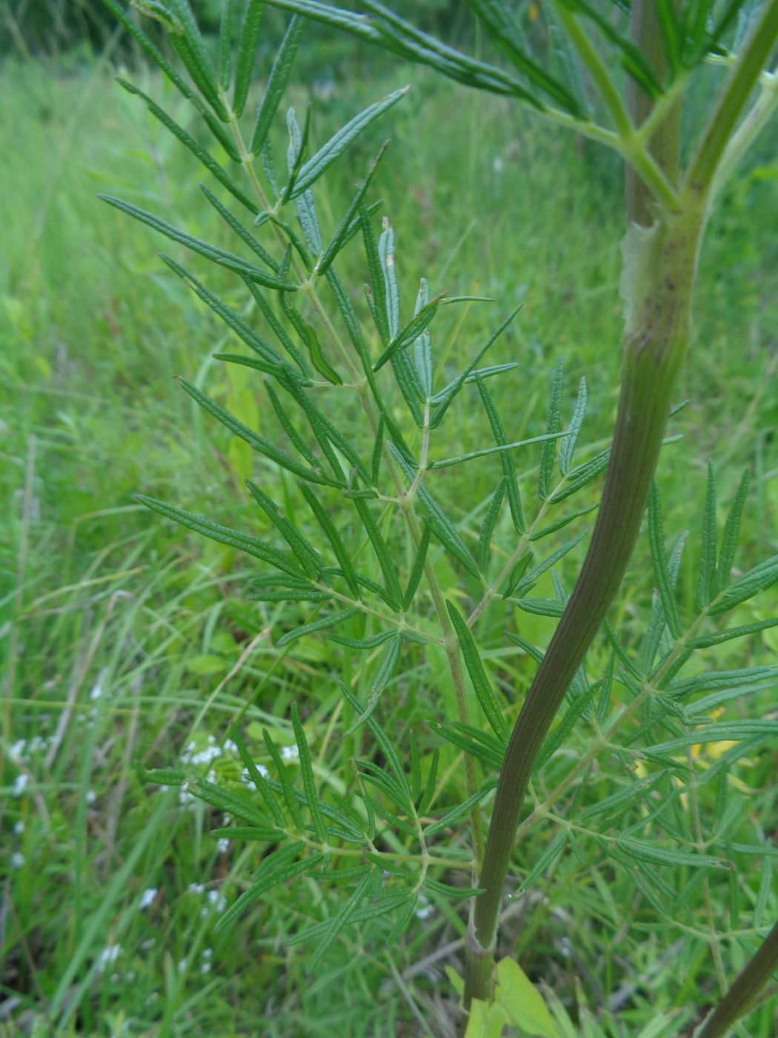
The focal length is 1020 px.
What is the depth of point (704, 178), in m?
0.122
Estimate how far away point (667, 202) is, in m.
0.122
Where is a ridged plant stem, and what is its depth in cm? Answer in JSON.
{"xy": [608, 541], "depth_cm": 14.1}
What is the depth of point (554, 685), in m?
0.160
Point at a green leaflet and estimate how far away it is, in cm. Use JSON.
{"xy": [201, 246], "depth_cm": 16.7}
